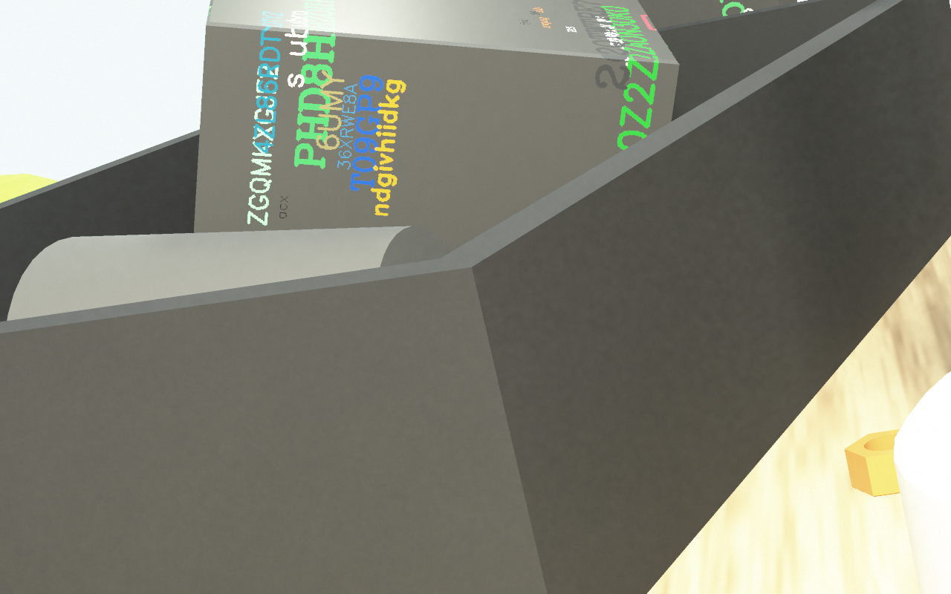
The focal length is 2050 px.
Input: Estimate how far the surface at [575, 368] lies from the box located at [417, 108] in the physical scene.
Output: 17.3 centimetres
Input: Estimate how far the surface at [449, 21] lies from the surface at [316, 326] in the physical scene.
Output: 20.7 centimetres
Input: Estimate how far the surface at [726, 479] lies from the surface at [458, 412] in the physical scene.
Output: 10.5 centimetres
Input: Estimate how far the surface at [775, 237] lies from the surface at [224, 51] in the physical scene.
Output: 14.7 centimetres
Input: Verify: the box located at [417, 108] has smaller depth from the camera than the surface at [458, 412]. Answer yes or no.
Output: no
